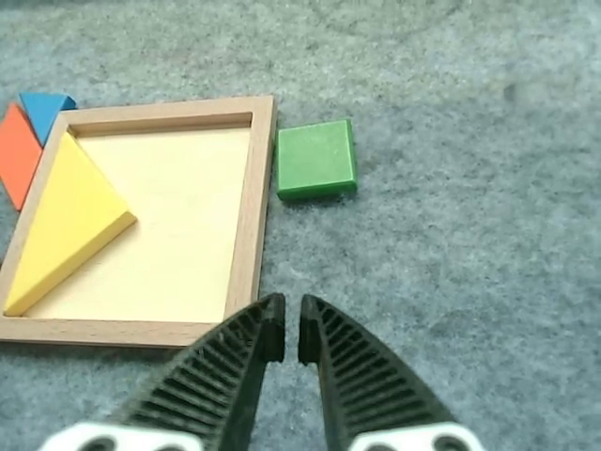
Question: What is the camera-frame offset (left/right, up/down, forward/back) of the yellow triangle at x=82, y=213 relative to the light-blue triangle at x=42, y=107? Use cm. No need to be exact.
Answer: 4 cm right; 6 cm down; 4 cm back.

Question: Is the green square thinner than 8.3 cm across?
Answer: Yes.

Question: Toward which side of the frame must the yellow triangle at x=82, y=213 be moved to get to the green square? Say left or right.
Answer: Right.

